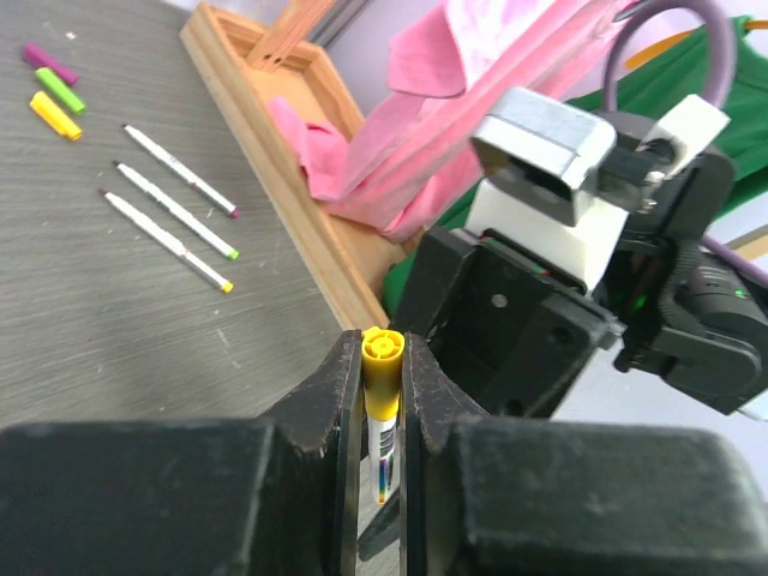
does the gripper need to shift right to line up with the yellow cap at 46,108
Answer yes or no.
no

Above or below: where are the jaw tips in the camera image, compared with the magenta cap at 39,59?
below

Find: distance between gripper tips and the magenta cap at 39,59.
44.0 centimetres

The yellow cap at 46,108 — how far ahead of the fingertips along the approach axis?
27.3 centimetres

